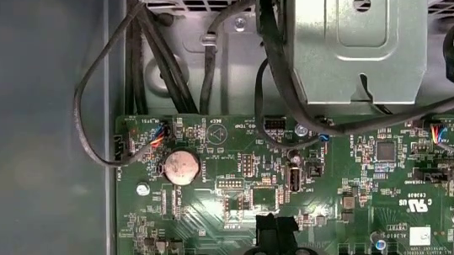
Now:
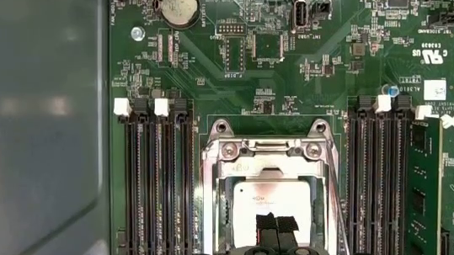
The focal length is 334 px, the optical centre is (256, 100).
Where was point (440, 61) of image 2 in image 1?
[425, 209]
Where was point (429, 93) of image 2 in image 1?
[414, 239]
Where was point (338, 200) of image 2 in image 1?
out of view
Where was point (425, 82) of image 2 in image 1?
[411, 229]
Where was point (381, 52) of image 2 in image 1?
[370, 203]
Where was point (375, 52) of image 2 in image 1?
[364, 203]
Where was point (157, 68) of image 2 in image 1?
[161, 220]
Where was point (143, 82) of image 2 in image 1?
[148, 234]
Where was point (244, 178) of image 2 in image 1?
out of view
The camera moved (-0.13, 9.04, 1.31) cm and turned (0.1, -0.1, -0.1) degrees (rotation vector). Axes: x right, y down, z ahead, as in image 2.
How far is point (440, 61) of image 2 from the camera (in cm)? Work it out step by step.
Match in image 1: (425, 209)
Lens distortion: small
With the camera's turn undone = (425, 209) rotated by (-0.1, 0.1, 0.1) degrees = (426, 210)
Parallax in y = 210 - 61 = 149 px
Pixels from centre = 210 - 100 = 110 px
Depth = (focal length · move down - pixels from centre · move ahead) / parallax = (334 · 9.04 - 110 · 1.31) / 149 = (3019.36 - 144.1) / 149 = 2875.26 / 149 = 19.3 cm
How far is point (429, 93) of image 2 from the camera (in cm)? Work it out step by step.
Match in image 1: (414, 239)
Lens distortion: small
With the camera's turn undone = (414, 239) rotated by (-0.1, 0.1, 0.1) degrees = (415, 240)
Parallax in y = 240 - 93 = 147 px
Pixels from centre = 240 - 100 = 140 px
Depth = (focal length · move down - pixels from centre · move ahead) / parallax = (334 · 9.04 - 140 · 1.31) / 147 = (3019.36 - 183.4) / 147 = 2835.96 / 147 = 19.3 cm
